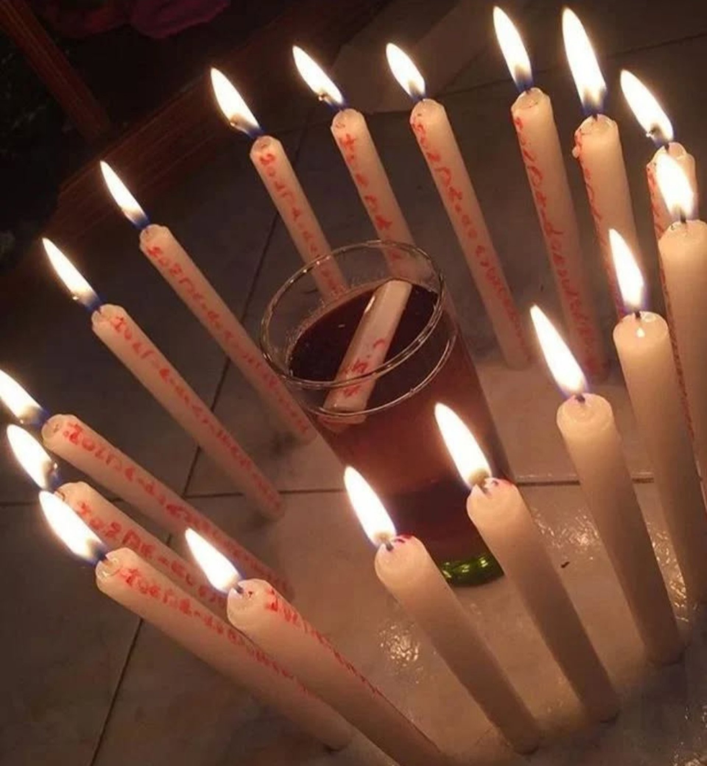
- Given the glass rim at <388, 362> and pixel <24, 523>, return the one closer to the camera. Format: JSON
- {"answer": "glass rim at <388, 362>"}
- I need the actual distance from the candle flame at <583, 63> to the clear glass cup at <394, 393>, not the on-screen one. I need it in mm. Format: JSON
- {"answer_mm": 142}
- Tell me how far into the scene the clear glass cup at <394, 393> sits, measured from the camera. I need it in mm. Format: JSON
- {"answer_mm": 607}
- how far away is the candle flame at <583, 63> from the camera in this shot
I need it in mm. Format: JSON
- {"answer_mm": 599}
- depth from camera for pixel <489, 609>
I need it in mm. Format: JSON
- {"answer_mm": 667}
- Pixel <513, 555> or pixel <294, 487>: which one is nearer the camera? Format: JSON
- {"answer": "pixel <513, 555>"}
